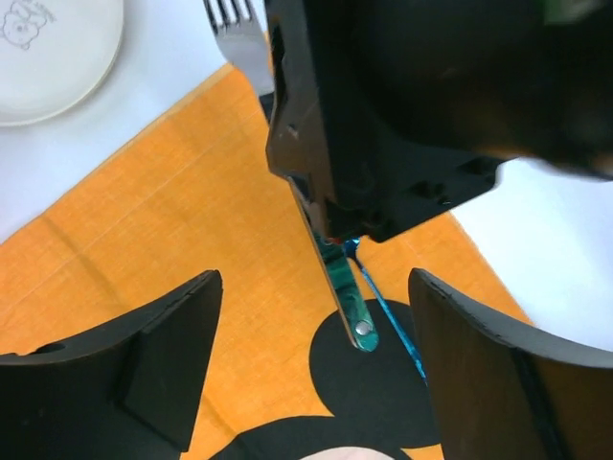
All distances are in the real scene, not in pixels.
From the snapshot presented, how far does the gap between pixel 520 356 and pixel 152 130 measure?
1.140 ft

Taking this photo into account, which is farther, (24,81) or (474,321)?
(24,81)

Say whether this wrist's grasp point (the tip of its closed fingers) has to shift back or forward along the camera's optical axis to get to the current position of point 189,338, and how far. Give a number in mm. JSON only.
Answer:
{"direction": "back", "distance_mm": 38}

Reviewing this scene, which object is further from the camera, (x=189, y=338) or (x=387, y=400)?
(x=387, y=400)

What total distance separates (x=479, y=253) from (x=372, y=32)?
1.078 ft

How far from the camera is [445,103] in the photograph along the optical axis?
60 millimetres

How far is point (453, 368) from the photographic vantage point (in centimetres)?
10.0

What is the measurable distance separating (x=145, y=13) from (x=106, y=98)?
8.6 centimetres

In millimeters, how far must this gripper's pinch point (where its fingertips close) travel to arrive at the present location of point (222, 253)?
209

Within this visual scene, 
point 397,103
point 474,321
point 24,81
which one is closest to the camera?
point 397,103

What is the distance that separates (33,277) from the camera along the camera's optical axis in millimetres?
337

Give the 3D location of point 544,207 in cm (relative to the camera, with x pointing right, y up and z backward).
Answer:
(22.4, 2.2, -35.7)

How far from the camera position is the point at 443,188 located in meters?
0.100

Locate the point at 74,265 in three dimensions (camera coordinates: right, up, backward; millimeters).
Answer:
(-216, -32, -338)

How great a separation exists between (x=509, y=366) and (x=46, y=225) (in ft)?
1.271

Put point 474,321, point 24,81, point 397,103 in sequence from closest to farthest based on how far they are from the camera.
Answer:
point 397,103 < point 474,321 < point 24,81

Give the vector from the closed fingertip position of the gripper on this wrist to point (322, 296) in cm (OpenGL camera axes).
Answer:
(0.9, -4.2, -19.7)

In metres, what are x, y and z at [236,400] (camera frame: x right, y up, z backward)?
(-0.069, -0.156, -0.343)

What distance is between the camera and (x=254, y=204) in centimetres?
34.3

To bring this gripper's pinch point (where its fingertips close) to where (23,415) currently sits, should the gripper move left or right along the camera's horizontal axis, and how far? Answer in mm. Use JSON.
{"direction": "left", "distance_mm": 43}

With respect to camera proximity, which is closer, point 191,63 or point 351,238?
point 351,238

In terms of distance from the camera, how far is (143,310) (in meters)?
0.102

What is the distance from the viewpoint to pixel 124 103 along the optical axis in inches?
13.42

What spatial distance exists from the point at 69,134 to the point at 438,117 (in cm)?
37.4

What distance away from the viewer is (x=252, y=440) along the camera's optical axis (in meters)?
0.344

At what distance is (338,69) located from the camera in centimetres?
7.3

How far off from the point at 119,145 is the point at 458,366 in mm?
345
